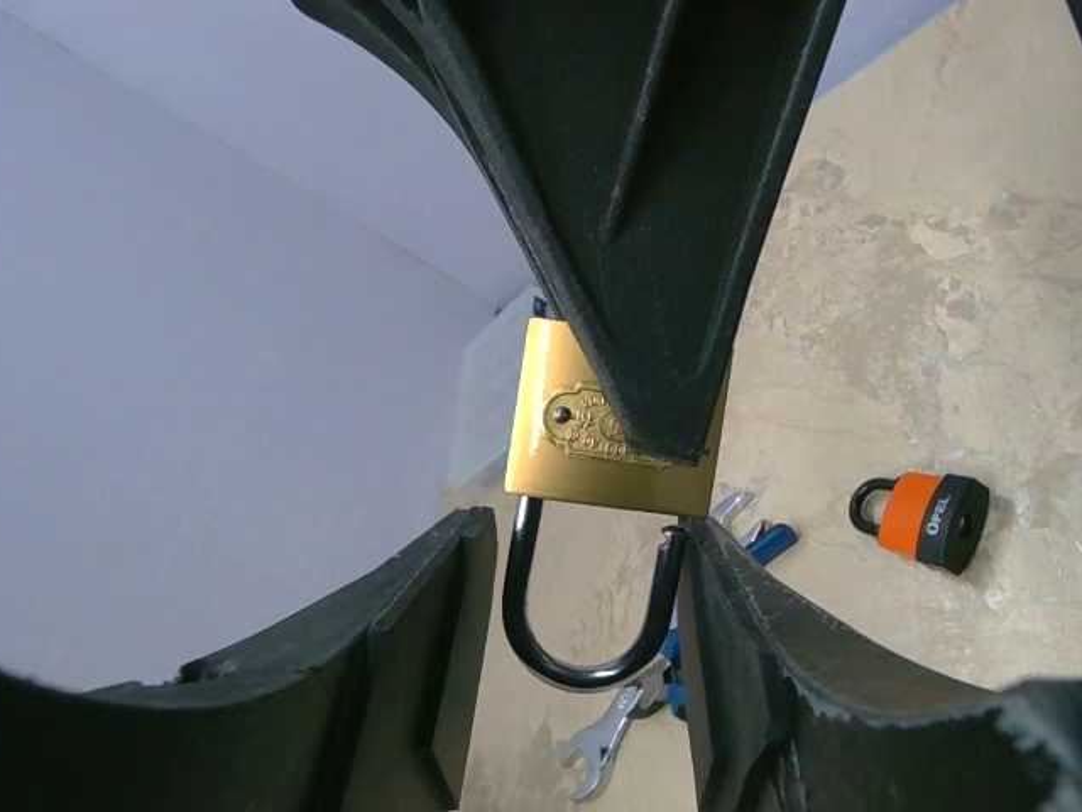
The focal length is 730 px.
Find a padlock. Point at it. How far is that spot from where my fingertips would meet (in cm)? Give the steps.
Where the fingertips would meet: pixel (582, 532), depth: about 14.8 cm
Padlock: pixel (935, 508), depth: about 34.5 cm
Ahead = object depth - fingertip depth = 34.5 - 14.8 = 19.7 cm
Right of the fingertips: about 15.8 cm
Down from the fingertips: about 2.2 cm
Distance = sqrt(ahead^2 + right^2 + down^2) = sqrt(19.7^2 + 15.8^2 + 2.2^2) = 25.3 cm
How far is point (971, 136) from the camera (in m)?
0.466
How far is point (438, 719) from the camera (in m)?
0.099
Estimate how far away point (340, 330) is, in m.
0.826
